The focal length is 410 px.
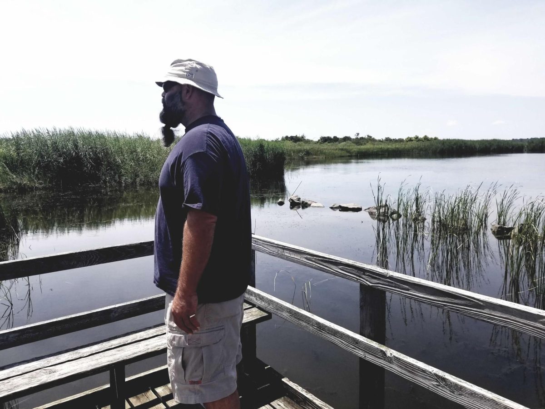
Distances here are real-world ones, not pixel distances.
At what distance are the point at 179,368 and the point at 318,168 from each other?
31093mm

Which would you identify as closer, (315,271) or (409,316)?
(409,316)

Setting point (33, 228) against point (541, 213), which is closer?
point (541, 213)

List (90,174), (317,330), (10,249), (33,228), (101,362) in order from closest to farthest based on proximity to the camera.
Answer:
(101,362), (317,330), (10,249), (33,228), (90,174)

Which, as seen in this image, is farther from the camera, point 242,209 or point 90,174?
point 90,174

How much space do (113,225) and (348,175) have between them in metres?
17.6

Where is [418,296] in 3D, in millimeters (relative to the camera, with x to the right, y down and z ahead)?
(693, 434, 1951)

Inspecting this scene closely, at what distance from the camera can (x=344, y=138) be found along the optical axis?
7288 cm

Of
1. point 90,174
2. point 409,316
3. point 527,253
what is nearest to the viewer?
point 409,316

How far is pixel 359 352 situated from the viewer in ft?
7.32

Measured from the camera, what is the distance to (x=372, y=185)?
66.6 feet

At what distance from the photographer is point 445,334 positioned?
15.9 ft

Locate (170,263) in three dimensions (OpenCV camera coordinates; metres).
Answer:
(-0.44, 0.26, 1.79)

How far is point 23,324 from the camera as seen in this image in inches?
208

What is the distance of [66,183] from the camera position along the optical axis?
16.1 metres

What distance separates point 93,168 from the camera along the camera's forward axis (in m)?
16.5

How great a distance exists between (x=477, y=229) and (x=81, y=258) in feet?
26.0

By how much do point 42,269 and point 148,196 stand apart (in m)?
13.2

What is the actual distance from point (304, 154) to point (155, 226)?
45.1m

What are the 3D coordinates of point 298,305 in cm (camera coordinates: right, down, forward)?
(35, 139, 568)

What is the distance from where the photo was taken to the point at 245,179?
6.00 feet

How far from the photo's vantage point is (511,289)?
602 centimetres

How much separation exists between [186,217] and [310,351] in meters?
3.31
